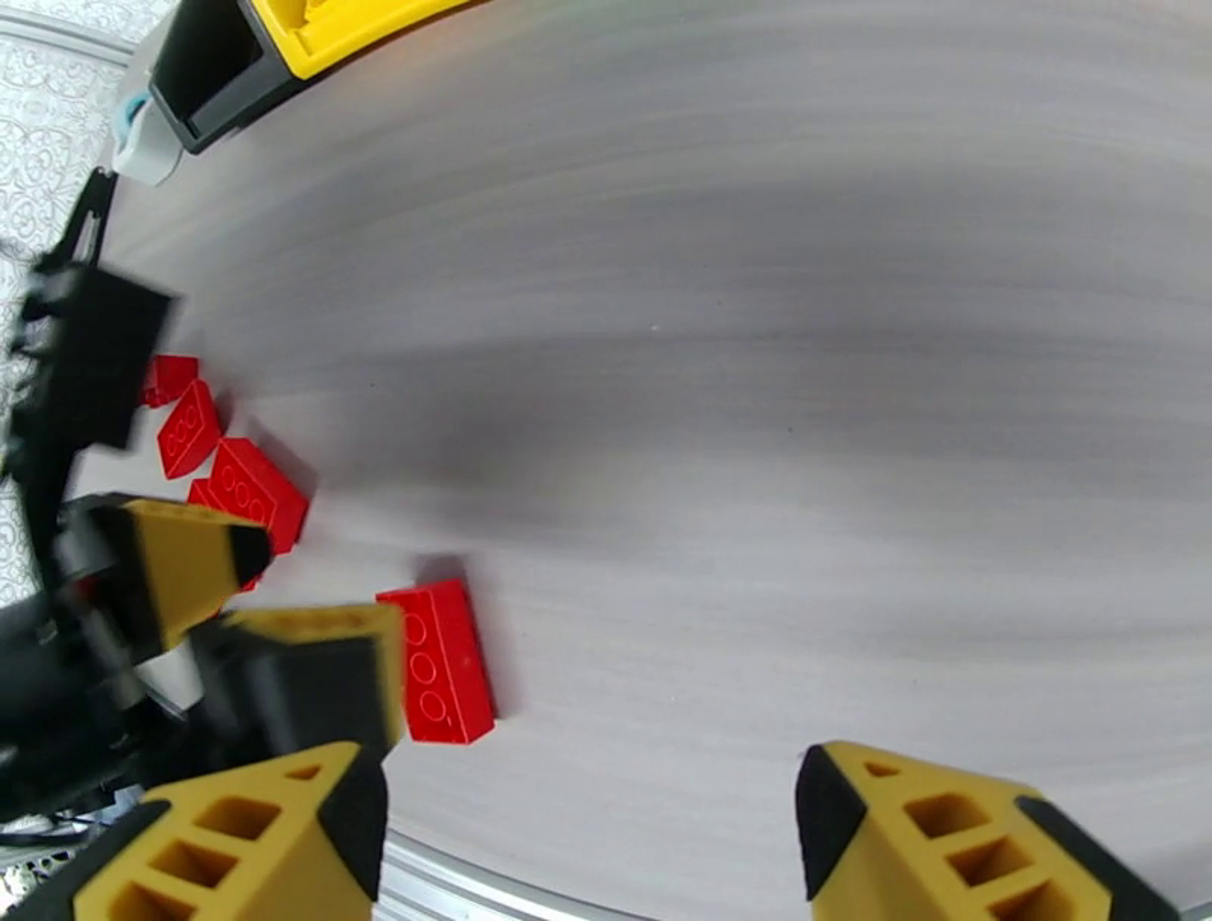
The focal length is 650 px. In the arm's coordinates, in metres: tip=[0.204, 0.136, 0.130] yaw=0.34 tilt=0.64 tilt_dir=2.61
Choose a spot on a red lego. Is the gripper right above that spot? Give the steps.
Red lego: pixel (447, 699)
Going straight down, the gripper lands at: (773, 612)
Error right in the image ≈ -0.117 m
Error up in the image ≈ -0.041 m
Image right, in the arm's axes = (cos(yaw), sin(yaw)) = (cos(0.34), sin(0.34)) = (0.943, 0.333)
Image up, in the arm's axes = (-sin(yaw), cos(yaw)) = (-0.333, 0.943)
Move = error right × image right + error up × image up = -0.117 × (0.943, 0.333) + (-0.041) × (-0.333, 0.943) = (-0.097, -0.078) m
New position = tip + move = (0.204, 0.136) + (-0.097, -0.078) = (0.107, 0.058) m
Distance to move = √((-0.097)² + (-0.078)²) = 0.124 m
Lined up (within 0.02 m)? 0.124 ≥ 0.02, so no
